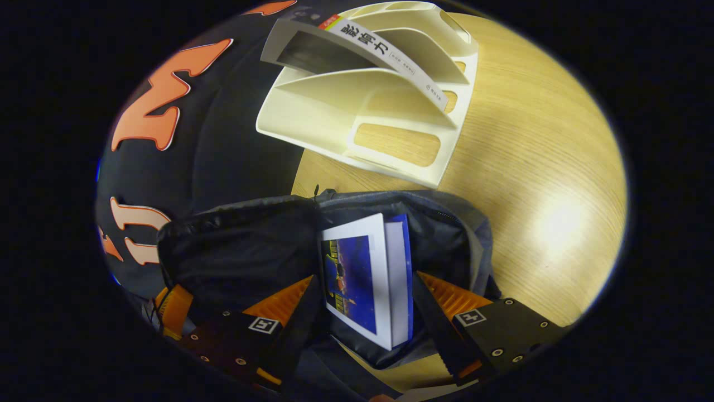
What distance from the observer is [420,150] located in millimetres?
225

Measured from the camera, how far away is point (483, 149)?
0.523 ft

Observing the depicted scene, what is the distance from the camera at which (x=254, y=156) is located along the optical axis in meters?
0.40

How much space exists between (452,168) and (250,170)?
18.47 inches

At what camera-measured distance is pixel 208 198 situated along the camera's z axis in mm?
350

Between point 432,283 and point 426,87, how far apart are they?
233 mm

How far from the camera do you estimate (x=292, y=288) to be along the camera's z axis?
11.6cm

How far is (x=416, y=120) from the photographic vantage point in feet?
0.72

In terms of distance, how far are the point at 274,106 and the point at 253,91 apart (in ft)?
0.71

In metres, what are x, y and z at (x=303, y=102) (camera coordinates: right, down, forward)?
(-0.091, -0.195, 0.241)

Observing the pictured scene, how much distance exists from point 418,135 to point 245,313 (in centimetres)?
28.6

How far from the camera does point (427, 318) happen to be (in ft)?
0.28

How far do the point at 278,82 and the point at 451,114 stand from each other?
0.26m

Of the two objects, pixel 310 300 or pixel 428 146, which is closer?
pixel 310 300

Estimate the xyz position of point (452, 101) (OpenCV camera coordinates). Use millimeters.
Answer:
(129, -162, 178)

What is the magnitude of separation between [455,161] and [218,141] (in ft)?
1.61

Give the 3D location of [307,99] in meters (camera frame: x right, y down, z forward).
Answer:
(-0.085, -0.203, 0.241)

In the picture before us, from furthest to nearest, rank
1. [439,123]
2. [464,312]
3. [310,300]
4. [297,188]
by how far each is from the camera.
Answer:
[297,188], [439,123], [310,300], [464,312]

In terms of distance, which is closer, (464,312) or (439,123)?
(464,312)

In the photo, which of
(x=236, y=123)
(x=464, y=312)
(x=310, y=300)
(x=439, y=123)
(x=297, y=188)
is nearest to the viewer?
(x=464, y=312)

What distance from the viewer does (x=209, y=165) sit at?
318mm

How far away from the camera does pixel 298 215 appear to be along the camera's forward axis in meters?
0.21

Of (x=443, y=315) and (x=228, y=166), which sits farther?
(x=228, y=166)
